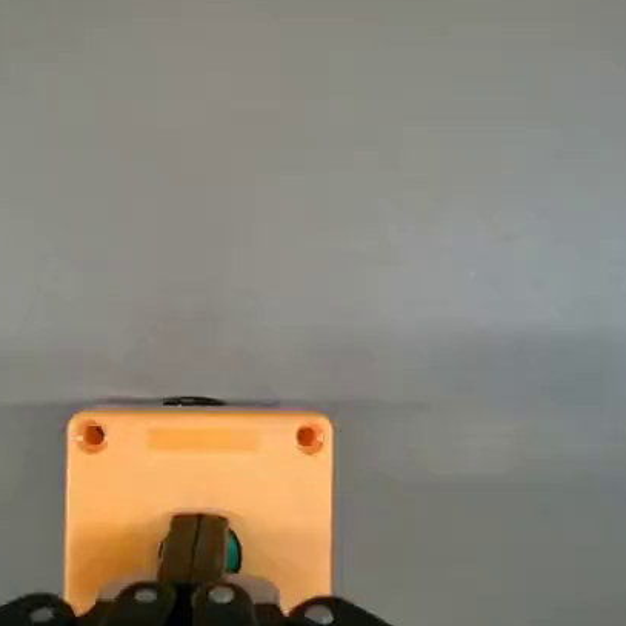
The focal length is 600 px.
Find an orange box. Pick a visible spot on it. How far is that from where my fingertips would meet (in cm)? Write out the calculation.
Where the fingertips would meet: at (201, 548), depth ≈ 15.6 cm
Orange box: at (143, 465), depth ≈ 16.7 cm
Forward = object depth - fingertip depth = 16.7 - 15.6 = 1.1 cm
Right of the fingertips ≈ -1.7 cm
Down from the fingertips ≈ -2.0 cm
Distance = √(forward² + right² + down²) = √(1.1² + (-1.7)² + (-2.0)²) = 2.8 cm
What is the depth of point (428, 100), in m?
0.230
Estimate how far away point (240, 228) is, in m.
0.227
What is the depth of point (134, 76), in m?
0.223
